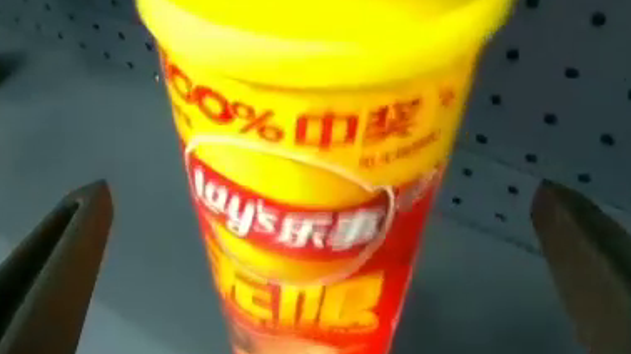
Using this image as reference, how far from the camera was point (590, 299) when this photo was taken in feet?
0.34

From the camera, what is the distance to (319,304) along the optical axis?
140 millimetres

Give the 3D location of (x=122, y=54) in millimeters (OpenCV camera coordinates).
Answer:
(-145, -92, 416)

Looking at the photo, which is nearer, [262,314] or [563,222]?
[563,222]

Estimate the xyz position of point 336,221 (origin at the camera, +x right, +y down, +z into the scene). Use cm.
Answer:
(0.5, 0.9, 11.4)

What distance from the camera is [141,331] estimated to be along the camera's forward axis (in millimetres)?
276

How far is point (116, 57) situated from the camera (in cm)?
42.2

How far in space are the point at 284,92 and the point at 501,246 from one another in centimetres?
26.2

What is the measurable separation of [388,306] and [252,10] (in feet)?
0.32

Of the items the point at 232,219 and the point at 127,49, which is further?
the point at 127,49

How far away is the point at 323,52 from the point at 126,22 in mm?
355

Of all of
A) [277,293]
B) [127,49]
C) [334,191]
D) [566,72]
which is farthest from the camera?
[127,49]

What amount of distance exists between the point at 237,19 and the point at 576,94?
0.22 m

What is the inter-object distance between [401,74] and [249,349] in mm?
124

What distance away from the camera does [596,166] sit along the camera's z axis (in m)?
0.27

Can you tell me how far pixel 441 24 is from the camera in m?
0.08

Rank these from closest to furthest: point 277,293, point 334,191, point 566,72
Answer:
point 334,191, point 277,293, point 566,72

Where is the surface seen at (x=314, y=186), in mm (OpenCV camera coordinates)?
(0, 2, 105)

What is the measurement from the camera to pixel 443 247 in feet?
1.04

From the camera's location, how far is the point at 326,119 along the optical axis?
92 mm

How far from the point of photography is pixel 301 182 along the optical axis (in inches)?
4.11

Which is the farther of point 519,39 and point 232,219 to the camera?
point 519,39

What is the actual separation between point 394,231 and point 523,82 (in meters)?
0.18
